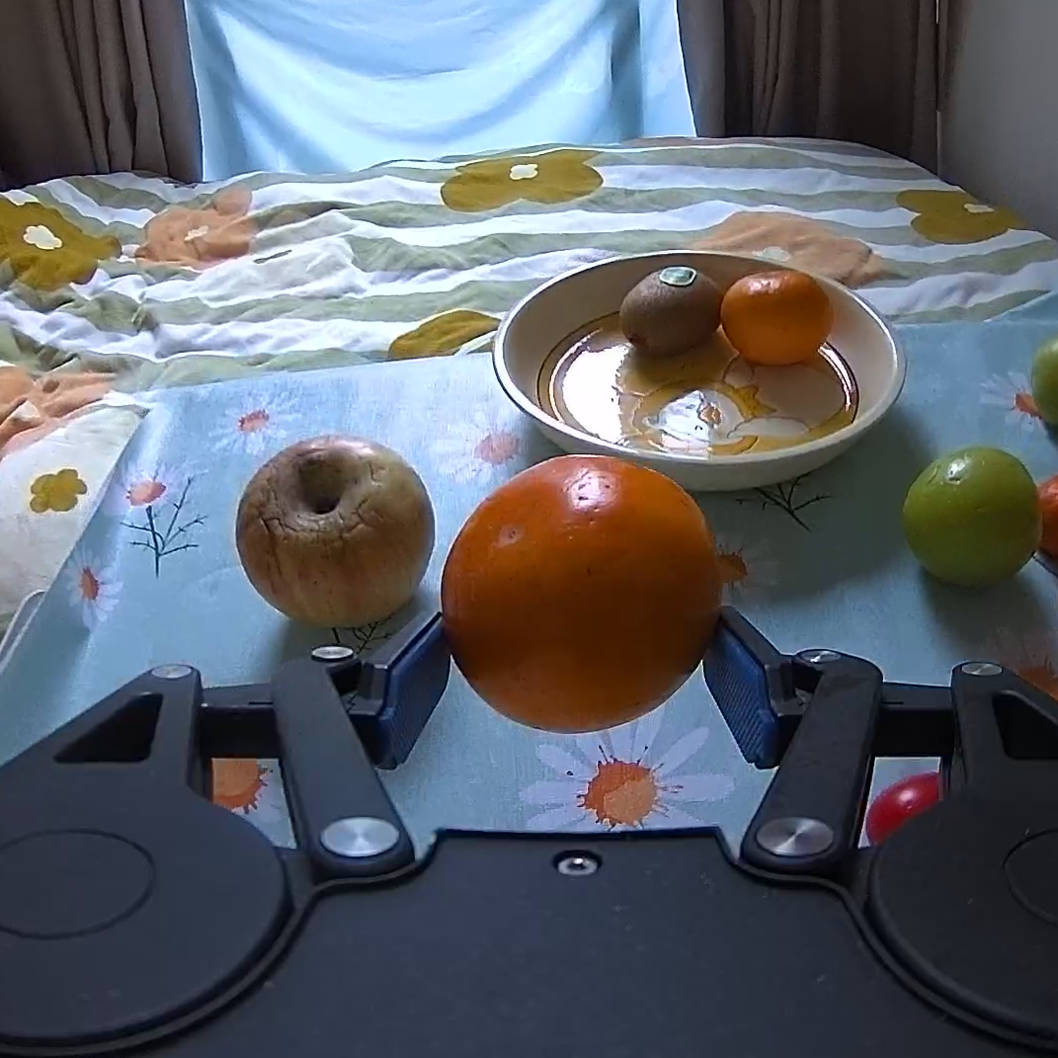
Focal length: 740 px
The 3D distance between the brown apple at <333, 516> and the mandarin at <580, 583> comes to 14 centimeters.
The mandarin at <580, 583> is approximately 5 centimeters in width.
The real width of the kiwi at <674, 310> is roughly 6 centimeters.
The Euclidean distance from the kiwi at <674, 310> to the flowered quilt at <9, 338> measures 100 centimeters.
